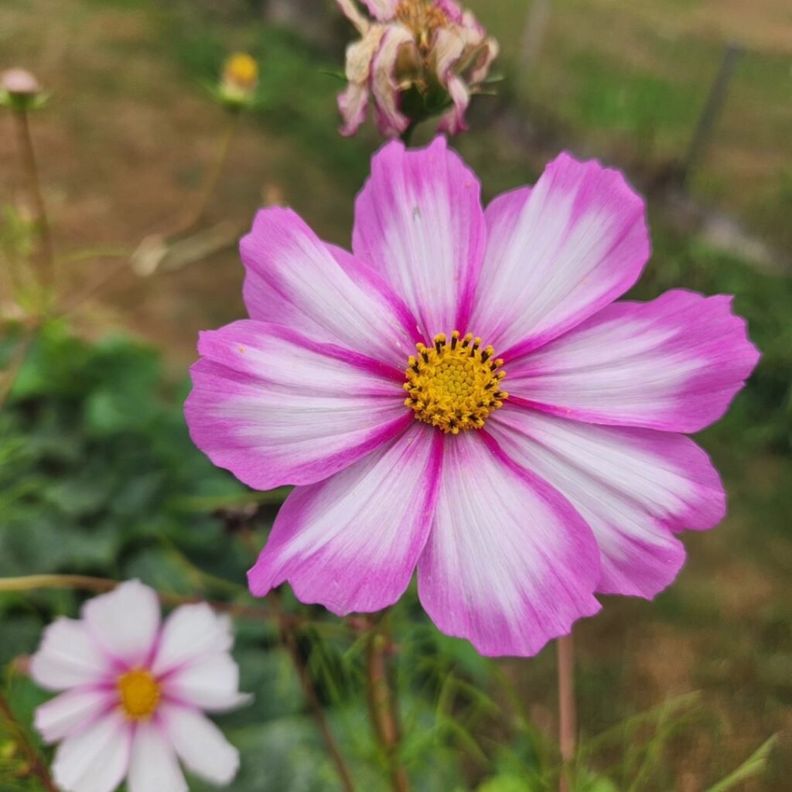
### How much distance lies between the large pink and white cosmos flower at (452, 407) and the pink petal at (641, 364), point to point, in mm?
It comes to 27 mm.

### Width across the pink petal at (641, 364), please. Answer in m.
It's about 0.018 m across.

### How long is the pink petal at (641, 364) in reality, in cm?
Probably 3.4 cm.

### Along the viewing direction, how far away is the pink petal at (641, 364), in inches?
Around 6.5 in.

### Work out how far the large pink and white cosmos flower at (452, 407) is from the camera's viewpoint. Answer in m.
Roughly 0.170 m from the viewpoint.

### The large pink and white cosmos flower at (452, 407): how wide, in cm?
Around 7.2 cm, I'd say.

